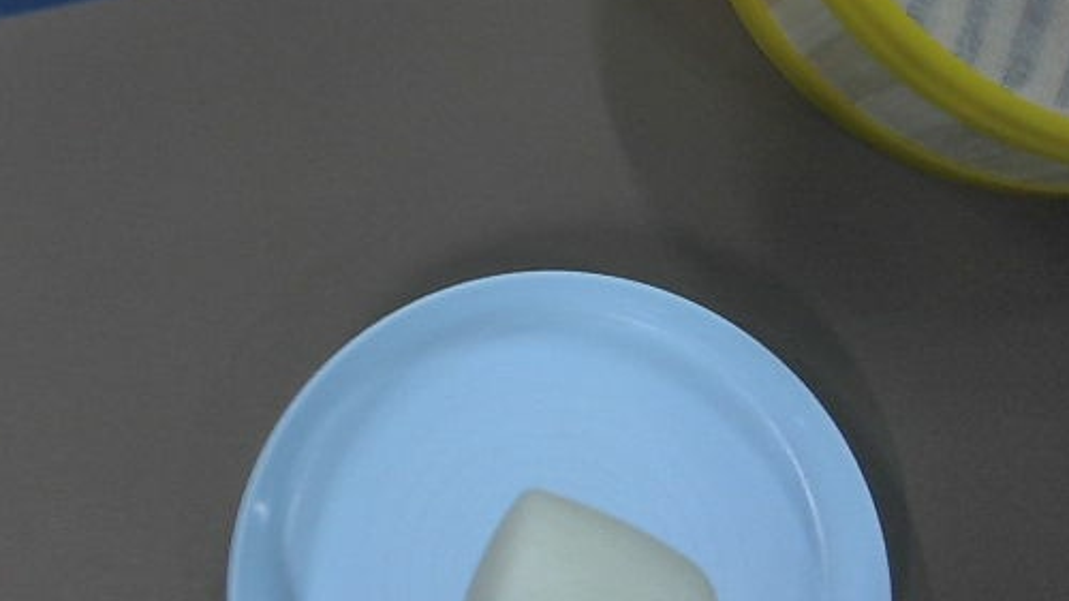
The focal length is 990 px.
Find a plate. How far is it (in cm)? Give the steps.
Location: (599, 390)
Edges: (242, 504), (871, 504)
Apparent span = 871 - 242 = 629 px
True span ≈ 17.9 cm
Distance from the camera = focal length × true span / apparent span = 990 × 17.9 / 629 = 28.2 cm
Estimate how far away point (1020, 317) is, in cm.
30.2
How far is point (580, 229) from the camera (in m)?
0.303
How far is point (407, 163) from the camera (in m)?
0.304
